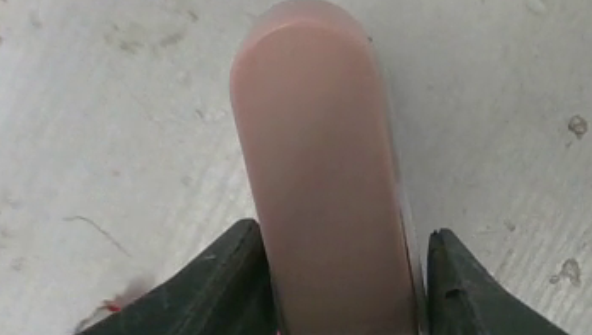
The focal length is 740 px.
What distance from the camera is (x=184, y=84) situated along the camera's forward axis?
0.635 ft

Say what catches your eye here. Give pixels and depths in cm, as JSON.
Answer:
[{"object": "pink block", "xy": [313, 148], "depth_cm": 11.0}]

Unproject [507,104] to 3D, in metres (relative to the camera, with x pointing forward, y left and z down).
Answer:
(0.183, -0.054, -0.016)

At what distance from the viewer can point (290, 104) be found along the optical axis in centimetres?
10.7

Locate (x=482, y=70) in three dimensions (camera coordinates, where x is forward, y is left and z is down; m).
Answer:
(0.184, -0.048, -0.025)

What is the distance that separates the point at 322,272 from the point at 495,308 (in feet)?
0.10

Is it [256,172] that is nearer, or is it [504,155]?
[256,172]

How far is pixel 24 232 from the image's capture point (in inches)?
7.87

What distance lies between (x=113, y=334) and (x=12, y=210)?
0.12 m

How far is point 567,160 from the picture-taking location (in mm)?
181

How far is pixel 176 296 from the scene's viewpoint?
10.4 centimetres

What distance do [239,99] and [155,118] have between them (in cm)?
9.2

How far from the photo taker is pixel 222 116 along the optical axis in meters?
0.19

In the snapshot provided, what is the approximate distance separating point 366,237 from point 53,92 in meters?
0.11

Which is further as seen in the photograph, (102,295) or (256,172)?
(102,295)

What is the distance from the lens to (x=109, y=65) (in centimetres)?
19.6

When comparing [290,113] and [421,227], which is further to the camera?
[421,227]

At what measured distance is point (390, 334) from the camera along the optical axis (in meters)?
0.12
